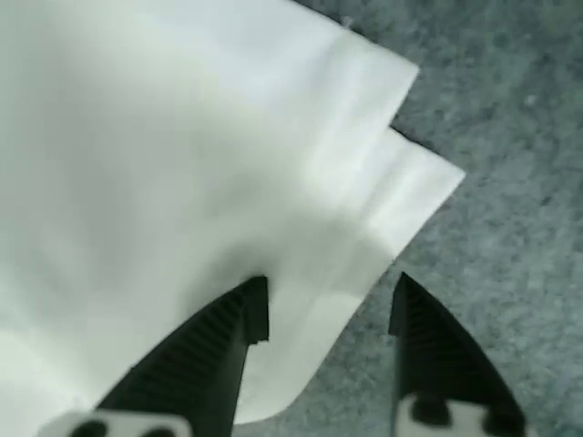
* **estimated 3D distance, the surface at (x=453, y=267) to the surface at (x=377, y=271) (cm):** 2.5
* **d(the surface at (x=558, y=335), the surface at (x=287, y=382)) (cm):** 10.6
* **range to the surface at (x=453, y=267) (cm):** 13.8
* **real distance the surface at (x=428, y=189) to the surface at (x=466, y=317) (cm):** 5.7
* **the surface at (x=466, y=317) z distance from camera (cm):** 15.0
